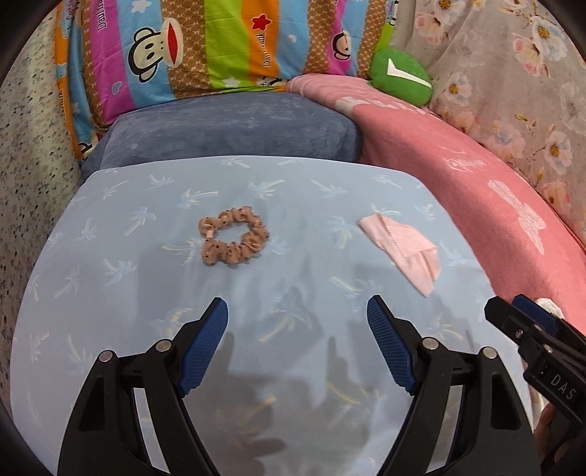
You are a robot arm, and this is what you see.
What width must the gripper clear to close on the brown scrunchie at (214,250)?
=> About 0.064 metres.
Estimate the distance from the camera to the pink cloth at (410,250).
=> About 0.251 metres.
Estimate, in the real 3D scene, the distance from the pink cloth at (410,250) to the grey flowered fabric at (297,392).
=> About 0.203 metres.
